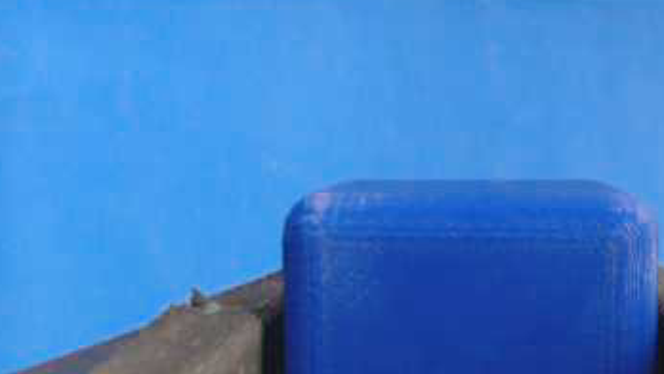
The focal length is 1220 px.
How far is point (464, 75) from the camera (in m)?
0.346
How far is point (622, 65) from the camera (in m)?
0.348
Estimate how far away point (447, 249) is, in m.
0.131
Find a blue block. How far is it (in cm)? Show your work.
Pixel: (470, 361)
Opposite edges: (283, 363), (657, 363)
Size in pixels = 657 - 283 = 374 px
Actual size: about 4.1 cm
Depth = focal length * actual size / size in pixels = 1220 * 4.1 / 374 = 13.4 cm
